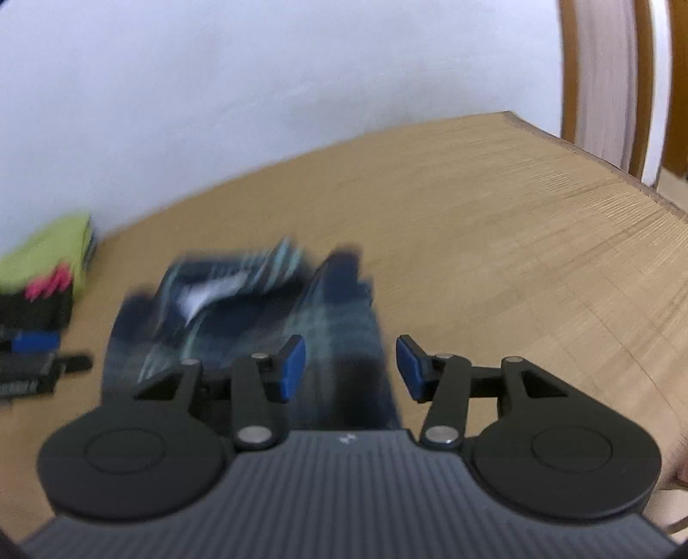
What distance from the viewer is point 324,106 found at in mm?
693

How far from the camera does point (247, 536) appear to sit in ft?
0.117

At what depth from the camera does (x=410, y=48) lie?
650 millimetres

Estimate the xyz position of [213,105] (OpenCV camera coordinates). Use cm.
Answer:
(-32.0, -43.4, 59.8)

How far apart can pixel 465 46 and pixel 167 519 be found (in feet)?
3.439

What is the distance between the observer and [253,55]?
0.554 meters

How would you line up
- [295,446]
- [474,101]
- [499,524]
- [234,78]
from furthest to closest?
1. [474,101]
2. [234,78]
3. [295,446]
4. [499,524]

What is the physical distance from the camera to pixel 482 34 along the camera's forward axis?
66.0cm

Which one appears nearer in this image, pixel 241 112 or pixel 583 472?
pixel 583 472

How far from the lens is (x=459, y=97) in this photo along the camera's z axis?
0.775 metres

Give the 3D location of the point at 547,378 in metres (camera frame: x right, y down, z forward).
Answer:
(0.059, 0.026, 0.080)

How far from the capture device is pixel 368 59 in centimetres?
64.4

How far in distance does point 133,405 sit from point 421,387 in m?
0.086

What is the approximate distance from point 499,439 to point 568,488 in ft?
0.064

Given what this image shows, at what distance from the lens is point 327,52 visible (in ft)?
1.991

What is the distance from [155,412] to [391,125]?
874mm

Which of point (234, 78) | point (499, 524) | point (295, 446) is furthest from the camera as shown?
point (234, 78)

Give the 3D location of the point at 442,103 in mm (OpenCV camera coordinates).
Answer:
(262, -543, 776)

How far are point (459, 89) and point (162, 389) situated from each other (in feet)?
3.263

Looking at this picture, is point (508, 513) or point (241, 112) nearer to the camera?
point (508, 513)

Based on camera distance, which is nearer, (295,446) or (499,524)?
(499,524)

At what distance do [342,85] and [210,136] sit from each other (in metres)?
0.345

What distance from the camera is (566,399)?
6.4 cm
